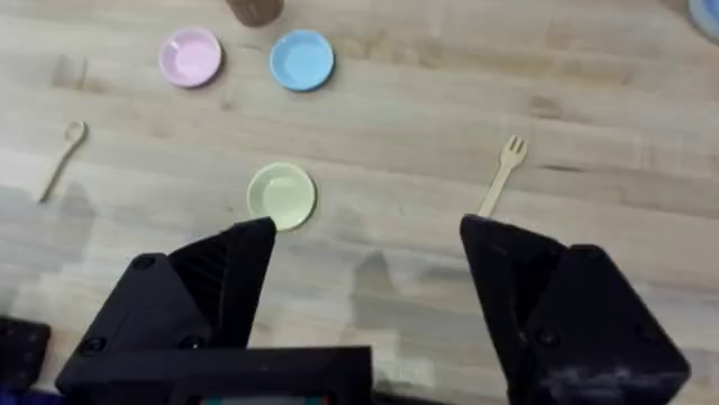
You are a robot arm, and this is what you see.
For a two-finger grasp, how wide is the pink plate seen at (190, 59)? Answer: Approximately 0.081 m
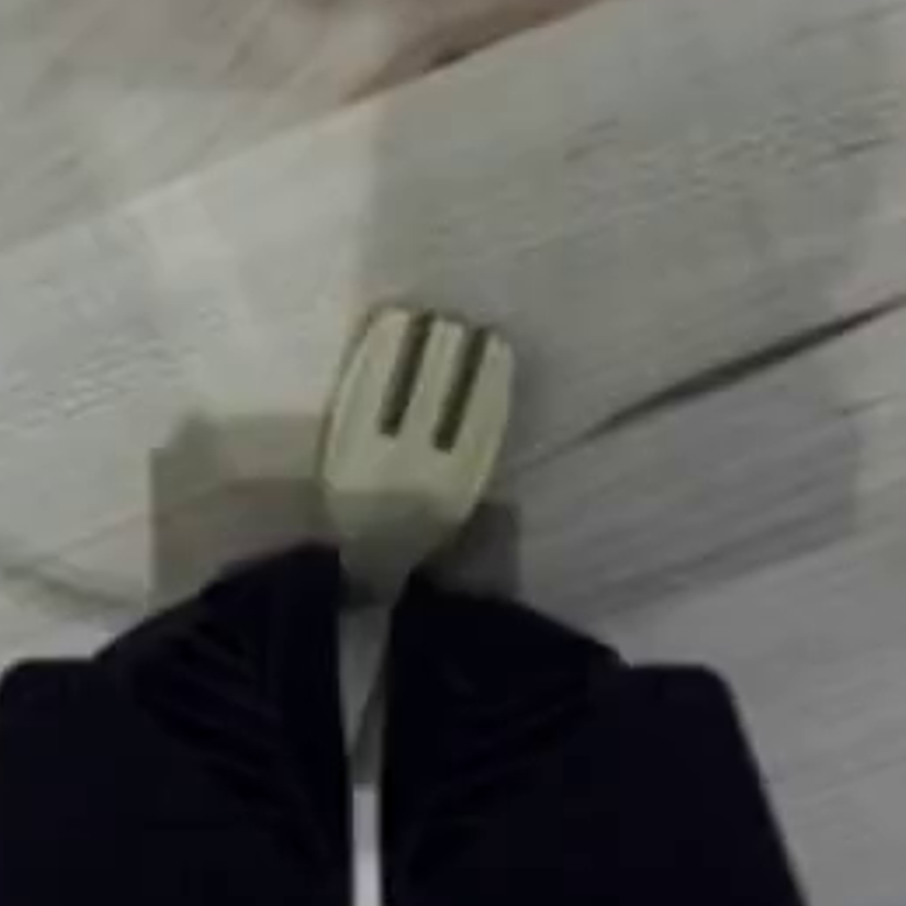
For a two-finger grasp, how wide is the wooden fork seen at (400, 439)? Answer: Approximately 0.027 m
